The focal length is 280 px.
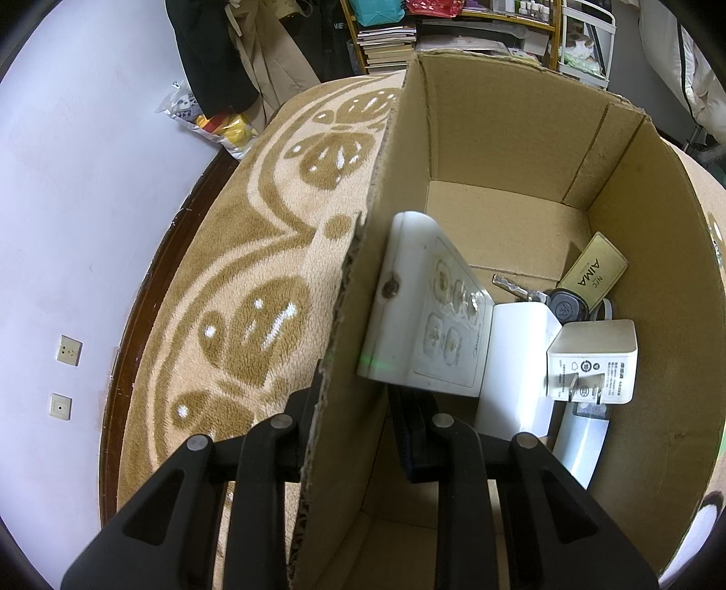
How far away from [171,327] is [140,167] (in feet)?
2.776

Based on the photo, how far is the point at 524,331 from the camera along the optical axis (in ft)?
0.344

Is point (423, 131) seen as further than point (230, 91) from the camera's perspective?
No

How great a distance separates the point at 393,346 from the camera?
68 mm

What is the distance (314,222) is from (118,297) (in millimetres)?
919

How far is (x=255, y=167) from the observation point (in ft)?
1.001

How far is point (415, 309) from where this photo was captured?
71 mm

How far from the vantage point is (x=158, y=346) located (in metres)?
0.234

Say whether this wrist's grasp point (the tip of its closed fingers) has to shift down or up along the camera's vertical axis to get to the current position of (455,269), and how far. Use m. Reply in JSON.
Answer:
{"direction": "up", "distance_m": 0.044}

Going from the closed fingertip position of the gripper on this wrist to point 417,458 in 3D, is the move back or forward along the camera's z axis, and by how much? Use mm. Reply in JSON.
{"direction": "back", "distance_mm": 64}

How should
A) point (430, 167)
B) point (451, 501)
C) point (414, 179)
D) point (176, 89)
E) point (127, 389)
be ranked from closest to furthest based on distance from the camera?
point (451, 501) → point (414, 179) → point (430, 167) → point (176, 89) → point (127, 389)

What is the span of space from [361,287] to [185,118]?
3.382 ft

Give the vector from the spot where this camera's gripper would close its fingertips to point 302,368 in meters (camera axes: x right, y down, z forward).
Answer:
(-0.037, 0.013, 0.050)

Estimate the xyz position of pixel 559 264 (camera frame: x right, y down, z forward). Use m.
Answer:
(0.139, -0.022, 0.157)

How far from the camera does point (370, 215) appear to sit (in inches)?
2.81

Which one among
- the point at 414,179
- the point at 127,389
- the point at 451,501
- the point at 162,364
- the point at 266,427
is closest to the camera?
the point at 451,501

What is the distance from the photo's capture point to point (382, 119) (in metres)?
0.273

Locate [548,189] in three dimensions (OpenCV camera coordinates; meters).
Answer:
(0.142, -0.080, 0.163)

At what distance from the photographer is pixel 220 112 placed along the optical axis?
0.702 metres

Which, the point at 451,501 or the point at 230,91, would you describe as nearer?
the point at 451,501

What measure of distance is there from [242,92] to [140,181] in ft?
1.506

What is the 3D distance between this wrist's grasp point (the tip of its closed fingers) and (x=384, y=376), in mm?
67

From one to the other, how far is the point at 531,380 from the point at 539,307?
3.2cm

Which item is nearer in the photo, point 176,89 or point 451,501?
point 451,501

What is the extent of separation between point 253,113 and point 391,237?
100.0 cm

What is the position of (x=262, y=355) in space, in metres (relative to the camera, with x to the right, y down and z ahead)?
(-0.074, 0.045, 0.203)

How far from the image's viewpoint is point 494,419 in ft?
0.335
